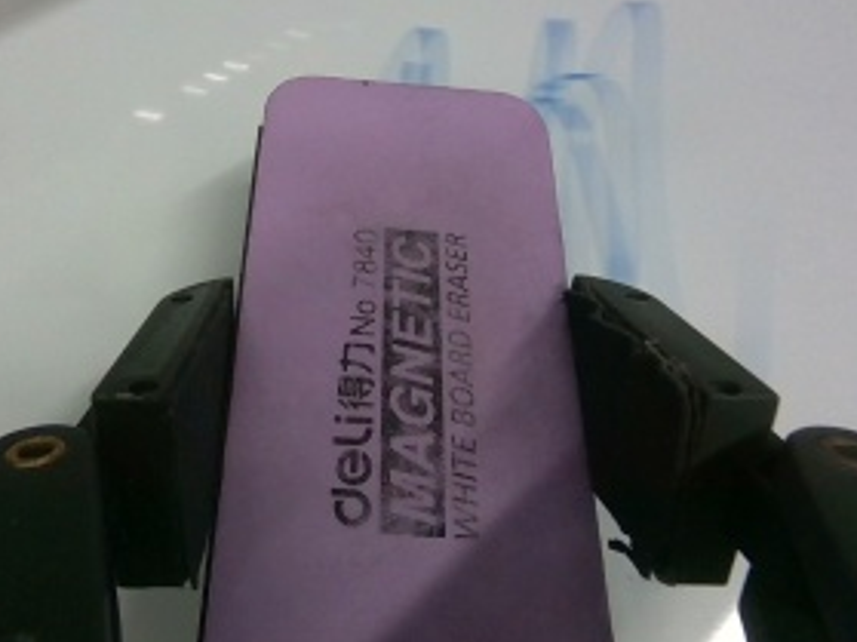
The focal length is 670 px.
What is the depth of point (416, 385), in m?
0.084
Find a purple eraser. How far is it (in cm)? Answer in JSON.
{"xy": [406, 554], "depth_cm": 7.6}
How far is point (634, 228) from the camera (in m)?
0.143
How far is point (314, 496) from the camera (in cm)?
7.8
